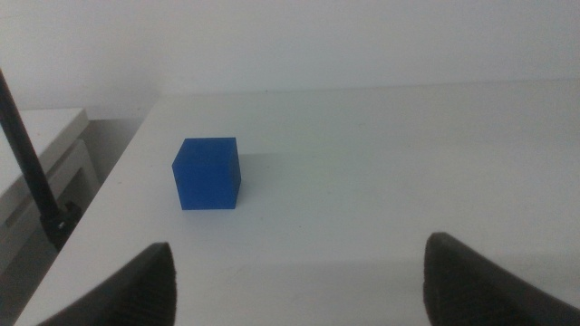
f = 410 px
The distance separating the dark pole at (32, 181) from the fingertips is thirty-nine centimetres.
